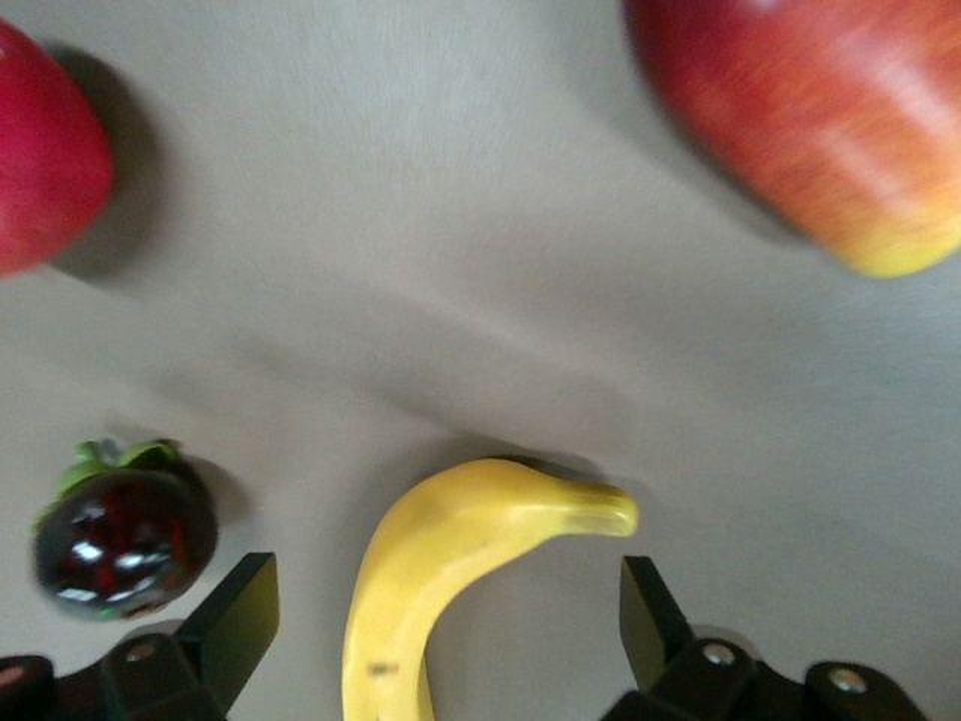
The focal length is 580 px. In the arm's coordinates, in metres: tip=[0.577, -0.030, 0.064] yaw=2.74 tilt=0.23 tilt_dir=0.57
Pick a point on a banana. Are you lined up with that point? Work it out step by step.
Banana: at (478, 514)
Going straight down, the gripper lands at: (468, 521)
Error right in the image: about 0.003 m
Error up in the image: about 0.002 m
Image right, in the arm's axes = (cos(yaw), sin(yaw)) = (cos(2.74), sin(2.74)) = (-0.920, 0.391)
Image up, in the arm's axes = (-sin(yaw), cos(yaw)) = (-0.391, -0.920)
Move = error right * image right + error up * image up = 0.003 * (-0.920, 0.391) + 0.002 * (-0.391, -0.920) = (-0.004, -0.001) m
New position = tip + move = (0.577, -0.030) + (-0.004, -0.001) = (0.573, -0.031) m
Length of the move = sqrt((-0.004)^2 + (-0.001)^2) = 0.004 m
Lined up (within 0.02 m)? 0.004 < 0.02, so yes
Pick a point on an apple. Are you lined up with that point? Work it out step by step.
Apple: at (826, 101)
Going straight down, the gripper lands at: (468, 521)
Error right in the image: about 0.088 m
Error up in the image: about 0.125 m
Image right, in the arm's axes = (cos(yaw), sin(yaw)) = (cos(2.74), sin(2.74)) = (-0.920, 0.391)
Image up, in the arm's axes = (-sin(yaw), cos(yaw)) = (-0.391, -0.920)
Move = error right * image right + error up * image up = 0.088 * (-0.920, 0.391) + 0.125 * (-0.391, -0.920) = (-0.130, -0.081) m
New position = tip + move = (0.577, -0.030) + (-0.130, -0.081) = (0.447, -0.111) m
Length of the move = sqrt((-0.130)^2 + (-0.081)^2) = 0.153 m
Lined up (within 0.02 m)? 0.153 >= 0.02, so no
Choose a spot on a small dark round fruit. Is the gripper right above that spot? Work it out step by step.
Small dark round fruit: at (128, 541)
Going straight down, the gripper lands at: (468, 521)
Error right in the image: about -0.121 m
Error up in the image: about -0.009 m
Image right, in the arm's axes = (cos(yaw), sin(yaw)) = (cos(2.74), sin(2.74)) = (-0.920, 0.391)
Image up, in the arm's axes = (-sin(yaw), cos(yaw)) = (-0.391, -0.920)
Move = error right * image right + error up * image up = -0.121 * (-0.920, 0.391) + (-0.009) * (-0.391, -0.920) = (0.115, -0.039) m
New position = tip + move = (0.577, -0.030) + (0.115, -0.039) = (0.692, -0.069) m
Length of the move = sqrt(0.115^2 + (-0.039)^2) = 0.121 m
Lined up (within 0.02 m)? 0.121 >= 0.02, so no
